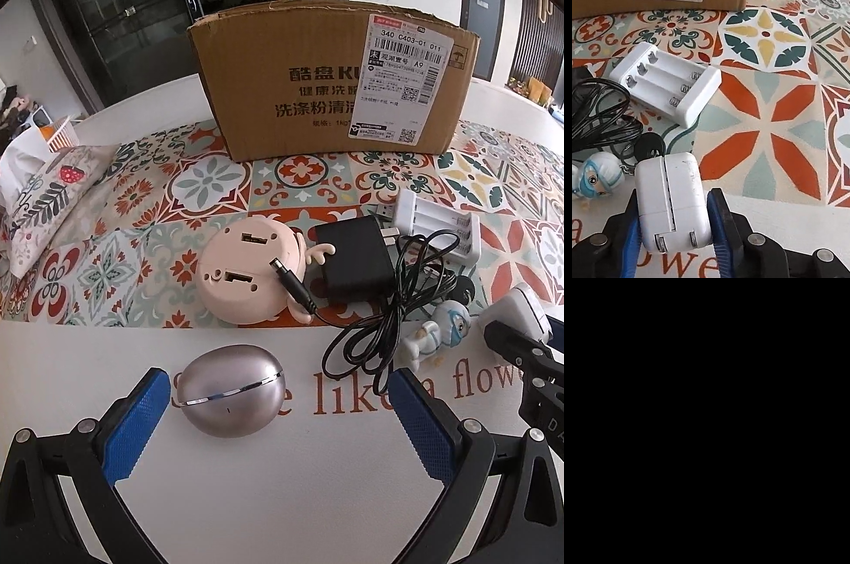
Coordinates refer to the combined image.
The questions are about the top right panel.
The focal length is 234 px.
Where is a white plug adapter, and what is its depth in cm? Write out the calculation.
Location: (670, 202)
Edge pixels: (639, 209), (706, 198)
Apparent size = sqrt((706 - 639)**2 + (209 - 198)**2) = 68 px
Real size ~ 2.9 cm
Distance from the camera = focal length * real size / apparent size = 234 * 2.9 / 68 = 10.0 cm
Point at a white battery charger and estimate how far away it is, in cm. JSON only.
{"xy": [667, 83], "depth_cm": 17.0}
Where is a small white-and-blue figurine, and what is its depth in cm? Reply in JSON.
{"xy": [582, 180], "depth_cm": 12.5}
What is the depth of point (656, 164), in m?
0.103
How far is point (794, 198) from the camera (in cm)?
12.7
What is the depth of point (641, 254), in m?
0.126
